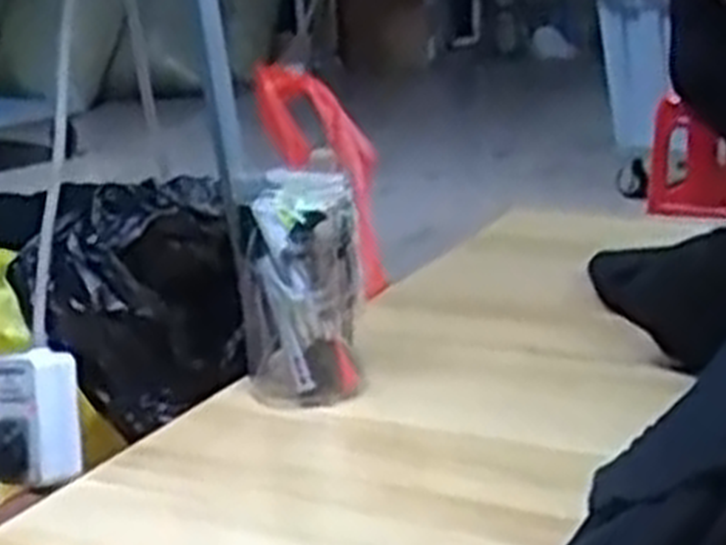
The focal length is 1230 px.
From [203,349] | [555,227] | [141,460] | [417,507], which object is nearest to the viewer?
[417,507]

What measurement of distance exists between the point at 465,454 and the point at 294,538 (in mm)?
158

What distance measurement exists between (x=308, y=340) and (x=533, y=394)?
157 millimetres

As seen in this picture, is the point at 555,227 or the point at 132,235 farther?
the point at 555,227

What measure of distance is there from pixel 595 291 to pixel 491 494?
14.82 inches

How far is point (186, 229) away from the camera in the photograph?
88.4 cm

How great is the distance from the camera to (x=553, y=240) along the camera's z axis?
1206 mm

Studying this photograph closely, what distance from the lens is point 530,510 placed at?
667 mm

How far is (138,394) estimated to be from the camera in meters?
0.84

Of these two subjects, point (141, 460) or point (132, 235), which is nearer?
point (141, 460)

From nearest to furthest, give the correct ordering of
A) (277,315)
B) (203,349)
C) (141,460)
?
(141,460)
(277,315)
(203,349)

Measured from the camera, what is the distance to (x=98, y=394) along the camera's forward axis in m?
0.84

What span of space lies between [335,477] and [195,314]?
225 millimetres

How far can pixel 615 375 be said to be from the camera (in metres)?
0.82

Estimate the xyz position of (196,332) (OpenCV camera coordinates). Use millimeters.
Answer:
(-123, 45, 903)

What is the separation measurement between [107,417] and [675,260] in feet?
1.38

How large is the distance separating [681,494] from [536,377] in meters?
0.40

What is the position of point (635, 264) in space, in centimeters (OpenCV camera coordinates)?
(21.2, -0.6, 96.9)

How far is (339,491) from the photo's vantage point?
0.70 metres

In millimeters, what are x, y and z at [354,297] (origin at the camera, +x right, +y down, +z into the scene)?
(-6, 17, 844)

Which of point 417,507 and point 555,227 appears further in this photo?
point 555,227

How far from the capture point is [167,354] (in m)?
0.87

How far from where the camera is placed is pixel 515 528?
0.65 meters
